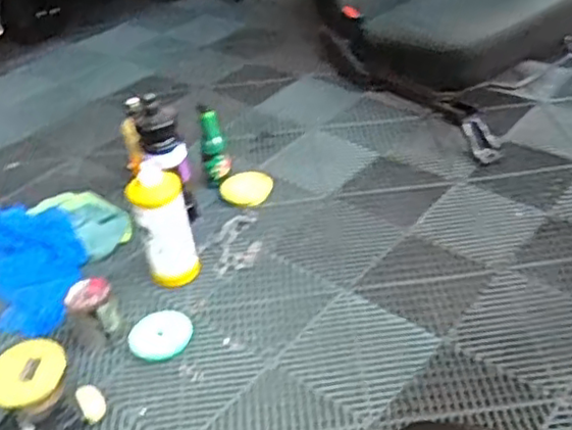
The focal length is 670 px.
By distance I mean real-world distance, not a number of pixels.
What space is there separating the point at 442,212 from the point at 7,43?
1294mm

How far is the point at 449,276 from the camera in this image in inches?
45.85

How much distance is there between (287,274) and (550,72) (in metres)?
0.800

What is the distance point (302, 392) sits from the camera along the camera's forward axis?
1.008 m

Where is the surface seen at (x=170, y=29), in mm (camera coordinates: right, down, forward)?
(-349, -569, 2112)

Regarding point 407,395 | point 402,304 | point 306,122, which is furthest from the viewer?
point 306,122

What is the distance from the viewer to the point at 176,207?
1123mm

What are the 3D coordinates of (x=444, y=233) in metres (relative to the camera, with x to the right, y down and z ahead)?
(0.298, 0.035, 1.237)

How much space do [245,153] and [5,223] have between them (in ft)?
1.699

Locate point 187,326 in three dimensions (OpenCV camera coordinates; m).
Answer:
(-0.161, 0.184, 1.112)

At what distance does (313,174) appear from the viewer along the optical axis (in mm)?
1424

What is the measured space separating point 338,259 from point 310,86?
632 mm

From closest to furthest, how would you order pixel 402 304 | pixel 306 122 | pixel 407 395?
pixel 407 395 < pixel 402 304 < pixel 306 122

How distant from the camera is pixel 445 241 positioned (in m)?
1.228

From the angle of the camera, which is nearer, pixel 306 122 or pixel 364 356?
pixel 364 356

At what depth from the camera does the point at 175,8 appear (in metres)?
2.283

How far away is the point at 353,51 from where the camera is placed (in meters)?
1.595

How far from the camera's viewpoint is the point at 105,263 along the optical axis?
4.038 feet

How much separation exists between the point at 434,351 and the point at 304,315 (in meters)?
0.225

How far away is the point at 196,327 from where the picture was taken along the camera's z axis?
1122 mm

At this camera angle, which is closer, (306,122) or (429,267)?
(429,267)

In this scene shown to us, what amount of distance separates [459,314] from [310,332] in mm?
248
